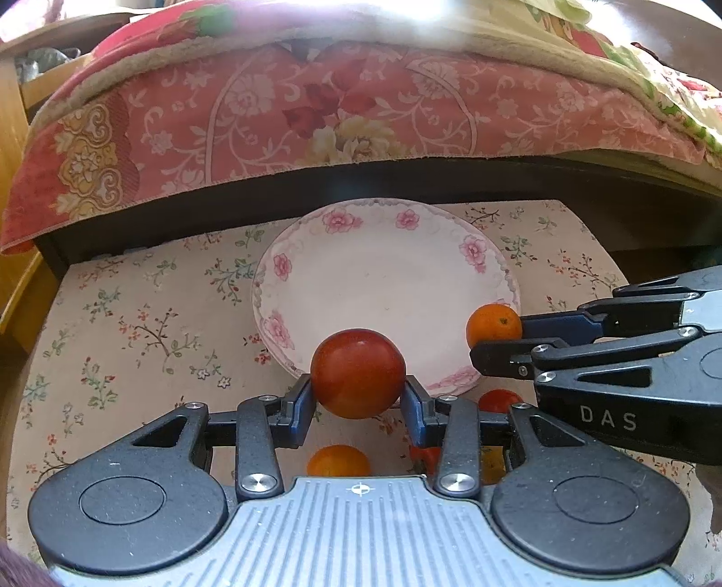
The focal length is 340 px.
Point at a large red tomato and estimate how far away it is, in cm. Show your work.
Pixel: (358, 373)
Edges: (310, 373), (405, 373)
Size in the image = 405 - 310 = 95 px
Real size ~ 3.9 cm
Depth = focal length * real size / size in the image = 340 * 3.9 / 95 = 14.0 cm
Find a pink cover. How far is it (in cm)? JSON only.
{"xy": [316, 113], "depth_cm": 25.2}
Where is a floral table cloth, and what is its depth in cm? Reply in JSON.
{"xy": [136, 325], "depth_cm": 22.9}
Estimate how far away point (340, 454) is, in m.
0.15
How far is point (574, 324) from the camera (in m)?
0.14
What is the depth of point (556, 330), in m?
0.15
